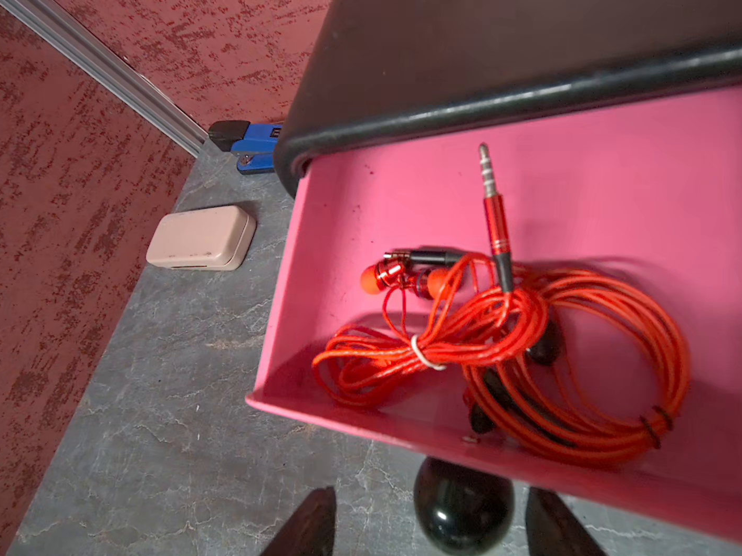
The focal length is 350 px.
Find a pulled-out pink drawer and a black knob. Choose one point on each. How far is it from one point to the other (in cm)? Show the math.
Pulled-out pink drawer: pixel (717, 193), depth ~ 11.0 cm
Black knob: pixel (464, 501), depth ~ 10.9 cm
Offset across the image ~ 11.8 cm
Depth offset = 11.0 - 10.9 = 0.1 cm
Distance = sqrt(offset across the image**2 + depth offset**2) = sqrt(11.8**2 + 0.1**2) = 11.8 cm
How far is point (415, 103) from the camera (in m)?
0.107
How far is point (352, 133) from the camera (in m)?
0.119
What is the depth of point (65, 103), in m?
0.483
